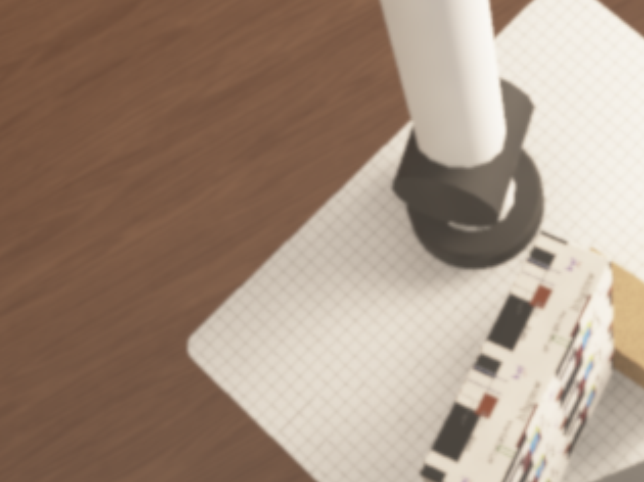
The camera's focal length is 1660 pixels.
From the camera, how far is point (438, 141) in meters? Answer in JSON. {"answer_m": 1.27}
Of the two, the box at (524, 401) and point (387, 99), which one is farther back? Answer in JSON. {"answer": "point (387, 99)"}
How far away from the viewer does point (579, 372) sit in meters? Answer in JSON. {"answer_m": 1.24}
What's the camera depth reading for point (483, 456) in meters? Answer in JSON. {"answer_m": 1.12}
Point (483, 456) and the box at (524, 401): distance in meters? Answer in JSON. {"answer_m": 0.05}
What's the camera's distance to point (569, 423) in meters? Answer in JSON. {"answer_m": 1.30}
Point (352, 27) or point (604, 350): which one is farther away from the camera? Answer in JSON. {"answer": "point (352, 27)"}
